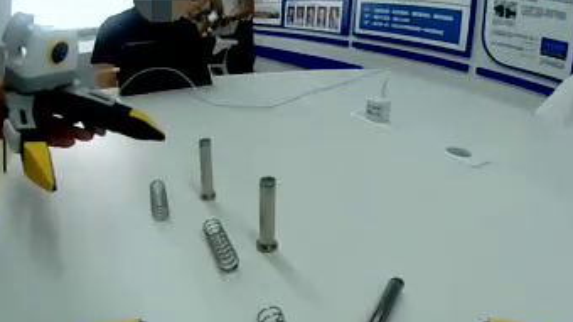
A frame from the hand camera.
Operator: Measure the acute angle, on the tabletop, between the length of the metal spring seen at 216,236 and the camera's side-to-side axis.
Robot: ~62°.
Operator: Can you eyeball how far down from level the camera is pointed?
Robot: ~23°.
